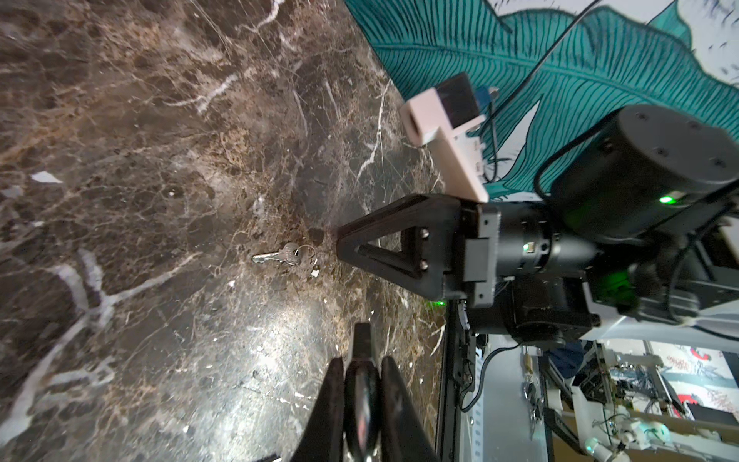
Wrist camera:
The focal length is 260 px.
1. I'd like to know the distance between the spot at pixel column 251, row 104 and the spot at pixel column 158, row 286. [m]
0.140
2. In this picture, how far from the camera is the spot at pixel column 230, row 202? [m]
0.179
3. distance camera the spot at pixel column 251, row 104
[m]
0.208
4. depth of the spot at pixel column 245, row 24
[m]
0.219
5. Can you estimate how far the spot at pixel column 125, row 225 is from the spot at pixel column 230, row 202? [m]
0.056
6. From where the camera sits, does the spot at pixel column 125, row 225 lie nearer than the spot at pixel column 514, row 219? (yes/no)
yes
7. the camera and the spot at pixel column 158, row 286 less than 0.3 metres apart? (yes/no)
yes
